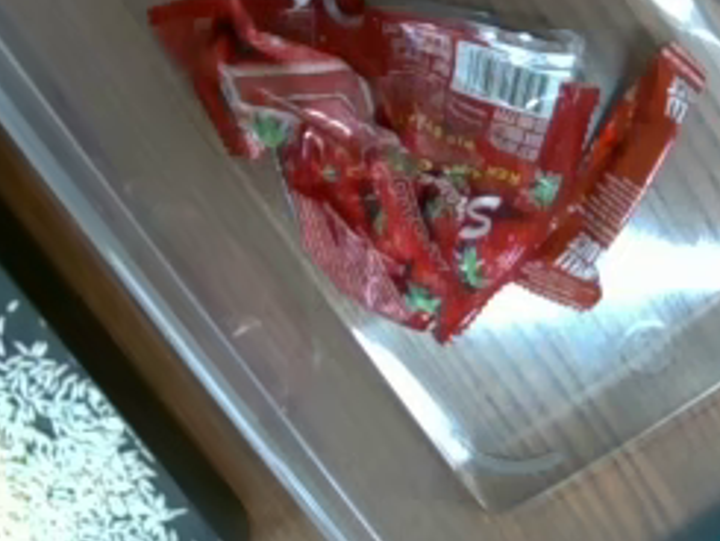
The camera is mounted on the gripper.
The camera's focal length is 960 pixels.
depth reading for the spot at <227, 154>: 31.3cm
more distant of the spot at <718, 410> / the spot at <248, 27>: the spot at <718, 410>
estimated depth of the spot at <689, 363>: 31.5cm
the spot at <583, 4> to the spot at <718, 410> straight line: 14.3cm
